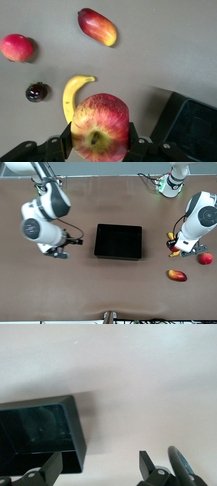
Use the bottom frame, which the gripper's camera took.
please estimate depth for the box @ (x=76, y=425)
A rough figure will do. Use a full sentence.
Looking through the camera, the box @ (x=76, y=425) is about 398 mm away.
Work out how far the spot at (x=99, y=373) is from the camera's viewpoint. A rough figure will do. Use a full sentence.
As far as I can tell, the spot at (x=99, y=373) is 394 mm from the camera.
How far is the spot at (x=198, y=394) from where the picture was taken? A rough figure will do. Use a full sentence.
As far as I can tell, the spot at (x=198, y=394) is 395 mm from the camera.
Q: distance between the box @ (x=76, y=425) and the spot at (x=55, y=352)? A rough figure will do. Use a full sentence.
In the real scene, the box @ (x=76, y=425) and the spot at (x=55, y=352) are separated by 225 mm, point to point.
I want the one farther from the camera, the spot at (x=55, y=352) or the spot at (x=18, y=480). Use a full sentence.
Of the pair the spot at (x=55, y=352) and the spot at (x=18, y=480), the one farther out is the spot at (x=55, y=352).
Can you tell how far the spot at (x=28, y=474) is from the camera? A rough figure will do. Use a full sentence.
The spot at (x=28, y=474) lies at roughly 103 mm from the camera.
